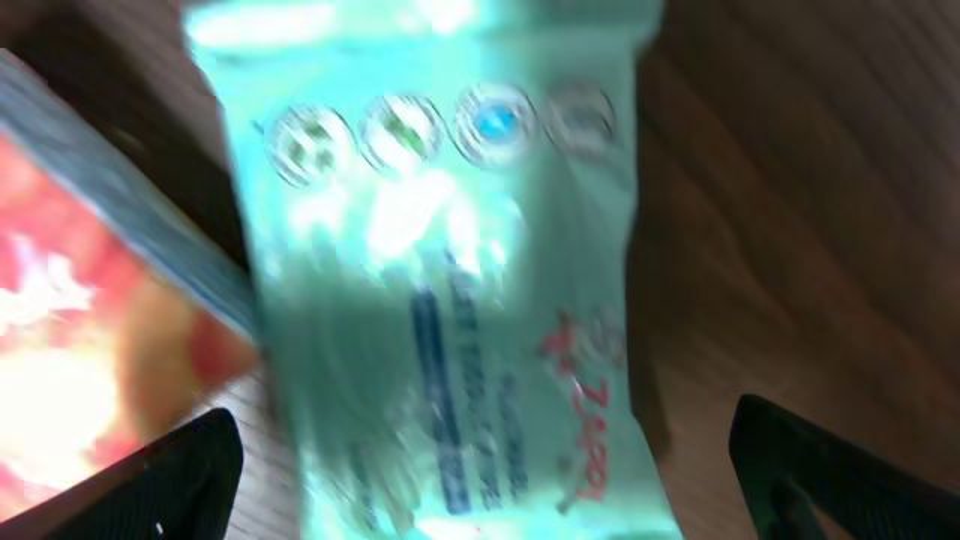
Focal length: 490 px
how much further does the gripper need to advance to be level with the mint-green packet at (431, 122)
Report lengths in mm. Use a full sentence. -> Depth-wise, along the approach, the mint-green packet at (431, 122) lies in front of the fingers by 13 mm.
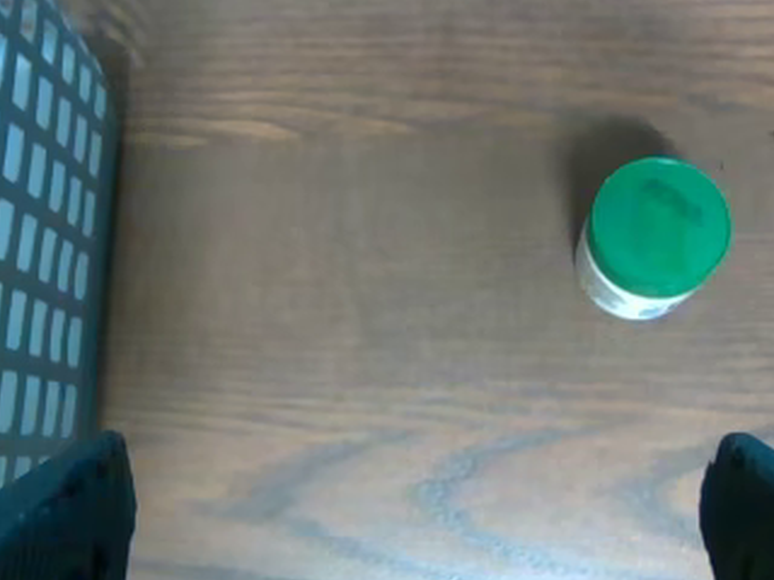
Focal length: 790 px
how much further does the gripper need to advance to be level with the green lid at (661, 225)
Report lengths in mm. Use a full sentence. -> Depth-wise, along the approach, the green lid at (661, 225) lies in front of the fingers by 259 mm.
